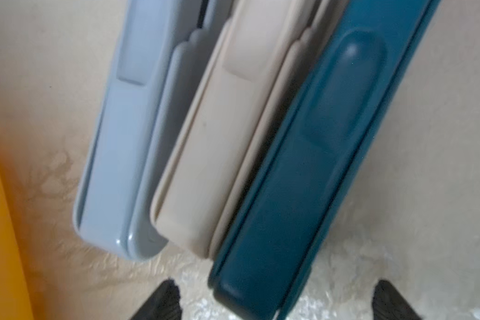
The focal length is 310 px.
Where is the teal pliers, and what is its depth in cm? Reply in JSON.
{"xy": [346, 104], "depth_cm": 9.1}
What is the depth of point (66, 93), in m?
0.151
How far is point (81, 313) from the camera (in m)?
0.142
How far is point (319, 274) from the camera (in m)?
0.121
